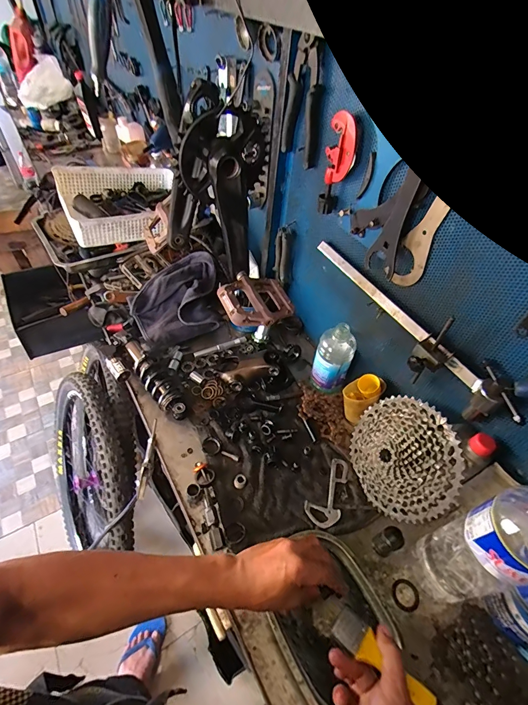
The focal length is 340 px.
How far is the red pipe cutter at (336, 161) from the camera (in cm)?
56.3
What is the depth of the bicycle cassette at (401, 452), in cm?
56.9
